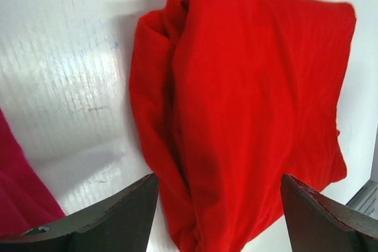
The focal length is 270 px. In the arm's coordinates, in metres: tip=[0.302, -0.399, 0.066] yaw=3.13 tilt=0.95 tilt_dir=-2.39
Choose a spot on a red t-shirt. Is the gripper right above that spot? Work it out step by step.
Red t-shirt: at (254, 97)
Going straight down, the gripper lands at: (204, 177)
Gap right in the image ≈ 0.053 m
Gap up in the image ≈ 0.042 m
Image right, in the arm's axes = (cos(yaw), sin(yaw)) = (cos(3.13), sin(3.13)) = (-1.000, 0.012)
Image up, in the arm's axes = (-sin(yaw), cos(yaw)) = (-0.012, -1.000)
Move = gap right · image right + gap up · image up = 0.053 · (-1.000, 0.012) + 0.042 · (-0.012, -1.000) = (-0.054, -0.041) m
Goal = tip + move = (0.302, -0.399) + (-0.054, -0.041) = (0.248, -0.440) m
Length of the move = √((-0.054)² + (-0.041)²) = 0.068 m
Lined up (within 0.02 m)? 0.068 ≥ 0.02, so no
